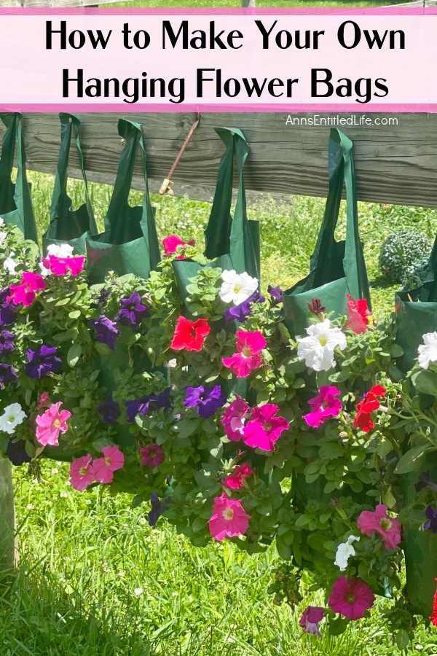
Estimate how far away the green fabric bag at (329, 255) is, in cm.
260.5
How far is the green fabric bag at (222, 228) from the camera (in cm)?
271.6
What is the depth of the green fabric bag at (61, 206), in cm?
297.0
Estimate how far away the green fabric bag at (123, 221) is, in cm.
282.7
